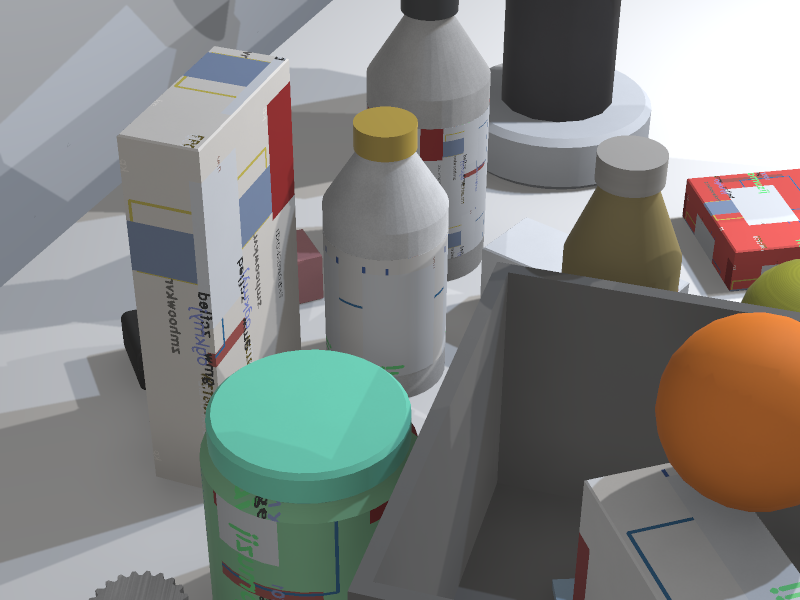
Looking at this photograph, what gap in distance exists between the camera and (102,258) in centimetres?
86.3

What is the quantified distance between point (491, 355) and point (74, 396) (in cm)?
23.9

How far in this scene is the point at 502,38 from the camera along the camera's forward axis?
1.103 meters

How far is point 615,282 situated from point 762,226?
24.2cm

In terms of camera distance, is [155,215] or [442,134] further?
[442,134]

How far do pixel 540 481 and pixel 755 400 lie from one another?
18.1 cm

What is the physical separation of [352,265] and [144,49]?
0.556 meters

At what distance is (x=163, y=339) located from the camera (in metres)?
0.660

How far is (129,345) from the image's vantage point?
0.768 meters

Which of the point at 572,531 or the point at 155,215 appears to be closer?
the point at 155,215

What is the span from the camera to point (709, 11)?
3.750 feet

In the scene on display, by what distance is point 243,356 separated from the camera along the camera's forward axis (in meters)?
0.684

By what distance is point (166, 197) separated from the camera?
2.019 ft

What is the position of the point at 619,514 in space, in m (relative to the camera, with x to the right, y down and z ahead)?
(0.083, 0.081, 0.574)

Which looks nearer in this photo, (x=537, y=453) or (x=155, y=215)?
(x=155, y=215)

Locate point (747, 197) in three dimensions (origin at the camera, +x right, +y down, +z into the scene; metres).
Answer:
(0.198, -0.058, 0.869)

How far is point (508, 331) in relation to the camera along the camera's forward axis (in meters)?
0.654
